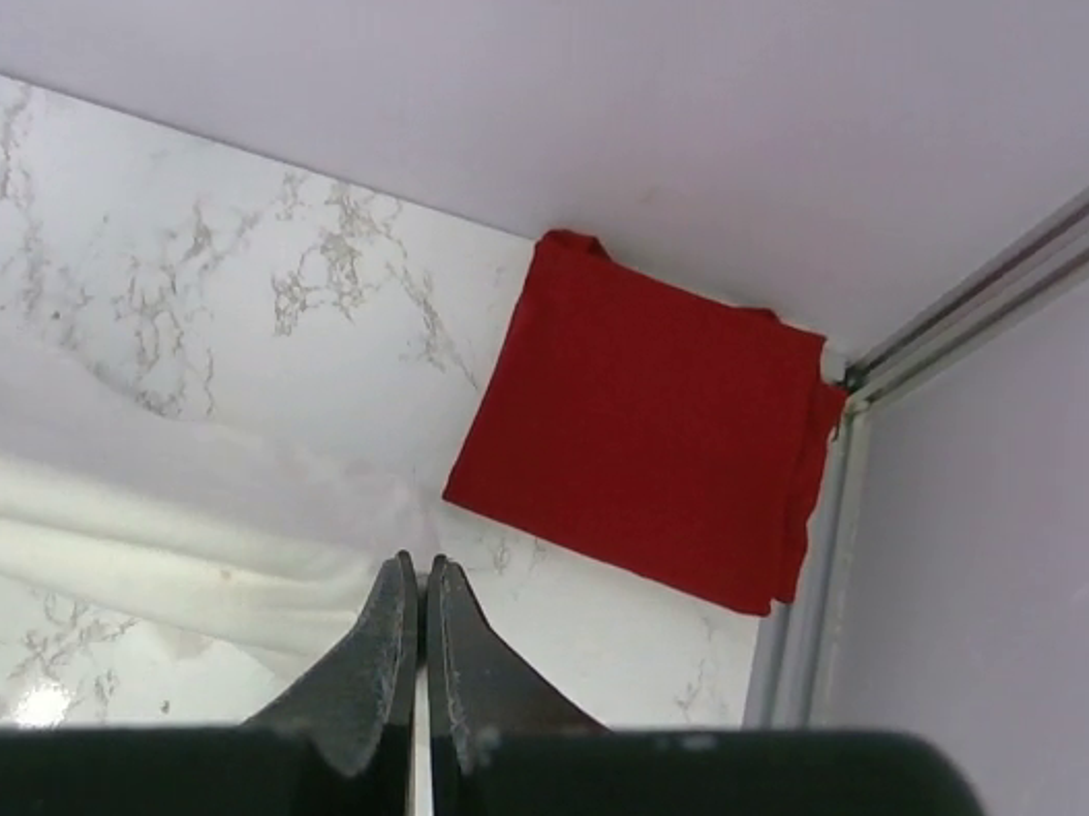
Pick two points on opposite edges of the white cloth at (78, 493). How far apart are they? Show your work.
True span ≈ 13.1 cm
Edge pixels: (44, 586), (115, 394)
Span in pixels = sqrt((115 - 44)^2 + (586 - 394)^2) = 205 px
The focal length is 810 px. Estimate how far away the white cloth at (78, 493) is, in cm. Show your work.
Distance from the camera = focal length * true span / span in pixels = 810 * 13.1 / 205 = 51.8 cm
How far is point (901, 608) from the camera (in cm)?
50.6
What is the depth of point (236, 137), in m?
0.600
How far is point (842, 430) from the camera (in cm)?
60.4
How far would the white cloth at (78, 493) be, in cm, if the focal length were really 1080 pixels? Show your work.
Distance from the camera = focal length * true span / span in pixels = 1080 * 13.1 / 205 = 69.0 cm
